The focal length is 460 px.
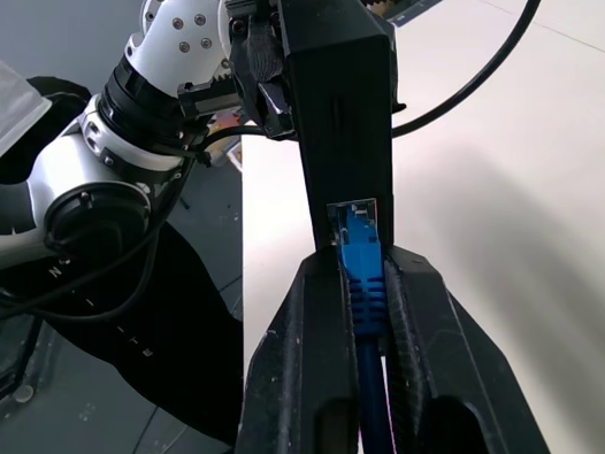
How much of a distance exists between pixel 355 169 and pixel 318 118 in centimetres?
1.3

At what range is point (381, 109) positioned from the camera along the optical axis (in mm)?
83

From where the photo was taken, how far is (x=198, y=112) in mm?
181

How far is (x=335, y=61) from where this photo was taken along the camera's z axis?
0.08 meters

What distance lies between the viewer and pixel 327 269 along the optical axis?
7.8 centimetres

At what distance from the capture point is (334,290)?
73mm

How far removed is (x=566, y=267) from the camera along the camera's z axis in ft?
0.89

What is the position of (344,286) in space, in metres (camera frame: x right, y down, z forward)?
(0.007, 0.010, 0.074)

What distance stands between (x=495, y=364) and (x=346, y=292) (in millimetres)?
24

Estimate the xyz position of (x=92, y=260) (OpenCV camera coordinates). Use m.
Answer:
(-0.133, 0.021, 0.290)

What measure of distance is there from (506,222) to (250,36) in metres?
0.25

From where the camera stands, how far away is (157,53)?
0.23m

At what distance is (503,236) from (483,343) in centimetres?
27.2

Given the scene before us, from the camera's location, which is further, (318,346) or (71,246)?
(71,246)

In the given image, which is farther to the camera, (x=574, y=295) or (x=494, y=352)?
(x=574, y=295)

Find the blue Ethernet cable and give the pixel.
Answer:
(362,275)

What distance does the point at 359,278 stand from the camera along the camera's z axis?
8.2 cm

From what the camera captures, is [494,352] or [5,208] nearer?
[494,352]
